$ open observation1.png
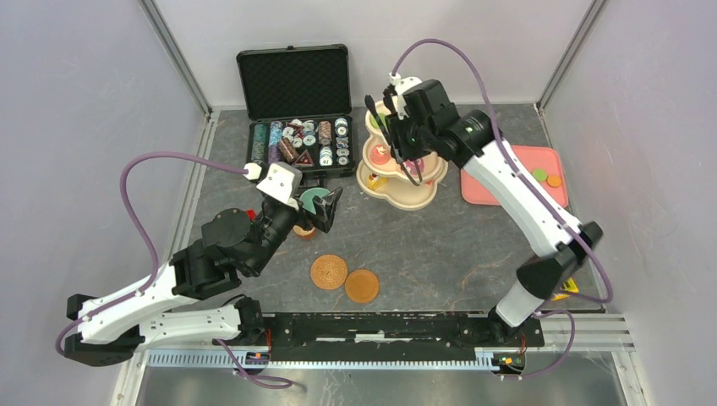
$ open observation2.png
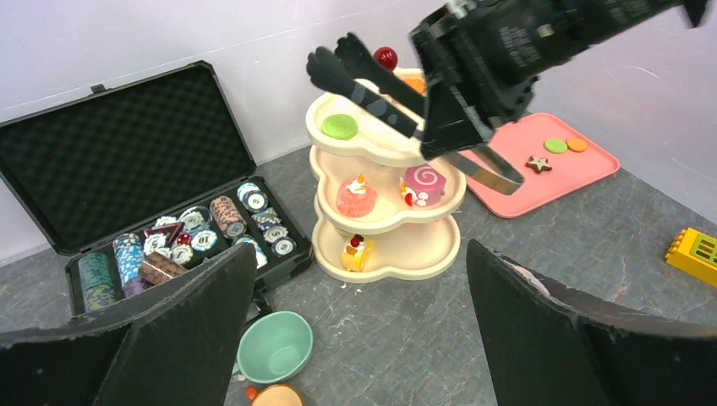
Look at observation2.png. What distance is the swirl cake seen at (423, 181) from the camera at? 50.0 cm
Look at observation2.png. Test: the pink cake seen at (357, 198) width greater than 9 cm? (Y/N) N
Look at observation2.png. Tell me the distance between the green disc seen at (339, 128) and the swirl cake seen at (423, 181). 13.8 cm
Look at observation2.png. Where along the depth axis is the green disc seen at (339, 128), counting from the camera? 44.5 cm
